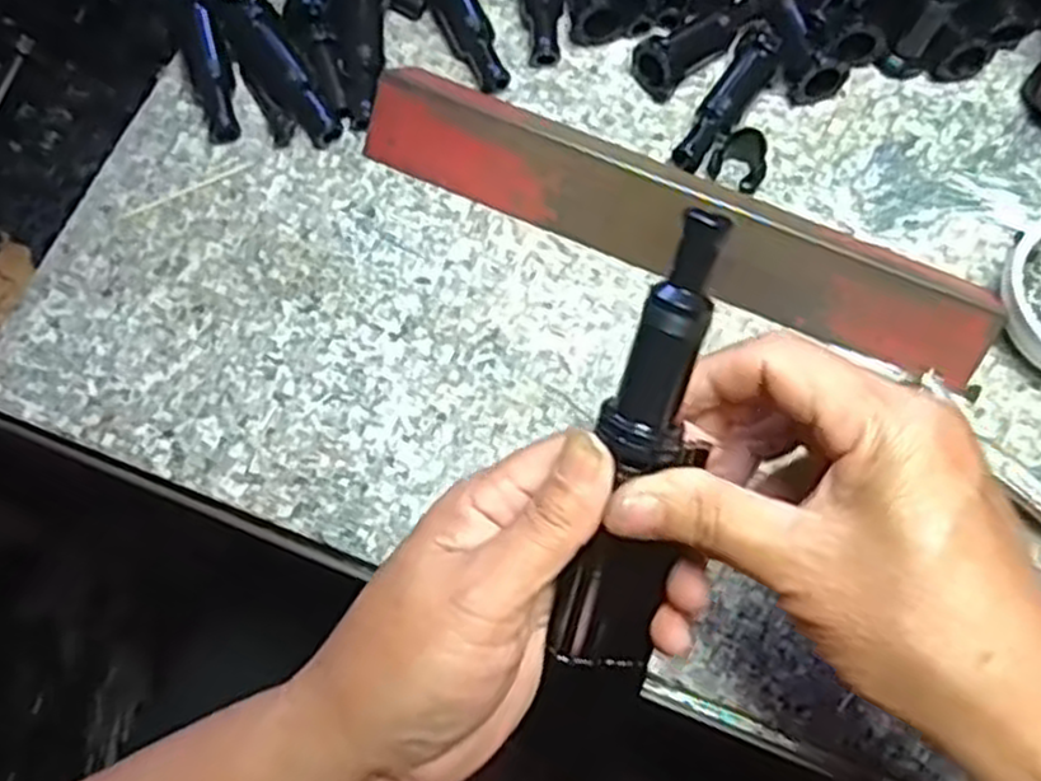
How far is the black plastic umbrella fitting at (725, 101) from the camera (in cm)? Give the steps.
Opposite edges: (772, 33), (686, 171)
Actual size ≈ 6.8 cm
Apparent size = √((772 - 686)² + (171 - 33)²) = 163 px
Focal length ≈ 950 px
Depth = focal length × actual size / apparent size = 950 × 6.8 / 163 = 39.6 cm
